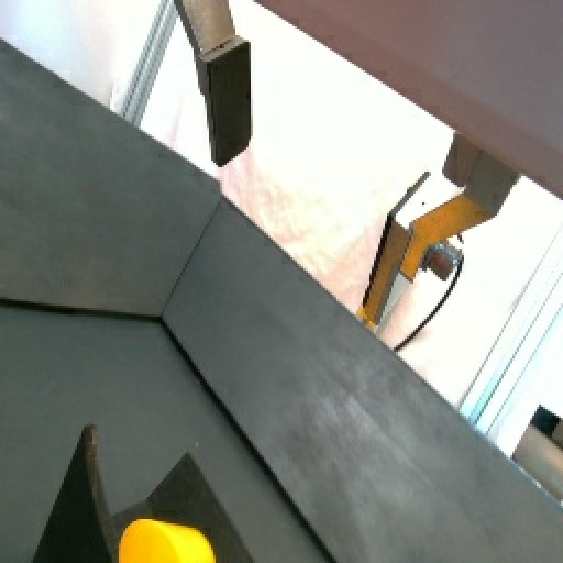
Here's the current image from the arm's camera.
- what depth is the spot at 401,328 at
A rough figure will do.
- around 56 centimetres
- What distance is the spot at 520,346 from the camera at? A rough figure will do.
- around 43 centimetres
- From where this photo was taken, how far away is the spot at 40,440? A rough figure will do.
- around 26 centimetres
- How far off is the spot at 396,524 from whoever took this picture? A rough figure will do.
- around 35 centimetres
